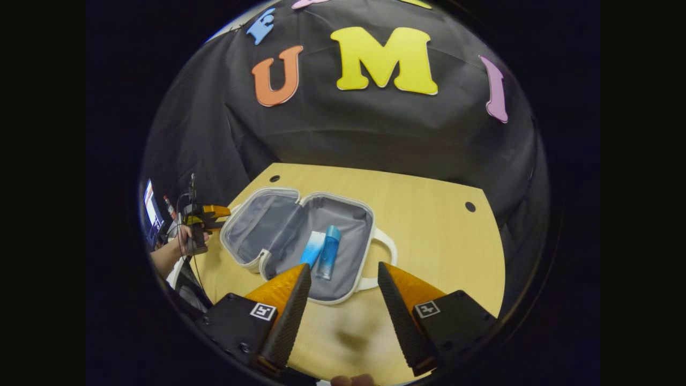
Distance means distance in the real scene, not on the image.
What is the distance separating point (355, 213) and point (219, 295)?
0.466m

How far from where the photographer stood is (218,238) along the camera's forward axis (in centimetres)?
48.5

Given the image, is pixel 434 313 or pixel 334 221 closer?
pixel 434 313

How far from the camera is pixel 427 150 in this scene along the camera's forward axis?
2.025ft

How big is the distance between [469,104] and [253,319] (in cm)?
79.2

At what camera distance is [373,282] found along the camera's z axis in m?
0.367

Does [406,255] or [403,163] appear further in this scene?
[403,163]

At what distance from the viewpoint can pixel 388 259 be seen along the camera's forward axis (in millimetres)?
425

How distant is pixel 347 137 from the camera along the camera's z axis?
0.680m

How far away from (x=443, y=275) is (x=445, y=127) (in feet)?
1.916

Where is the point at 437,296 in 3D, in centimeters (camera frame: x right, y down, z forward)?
(6.5, 6.6, 9.1)

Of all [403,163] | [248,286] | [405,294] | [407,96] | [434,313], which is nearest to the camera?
[434,313]

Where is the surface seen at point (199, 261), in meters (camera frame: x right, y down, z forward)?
(-0.468, 0.197, 0.414)

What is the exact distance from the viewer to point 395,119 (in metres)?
0.563

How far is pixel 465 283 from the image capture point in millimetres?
333

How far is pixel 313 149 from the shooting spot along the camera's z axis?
0.766m

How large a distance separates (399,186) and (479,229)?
35.6 cm

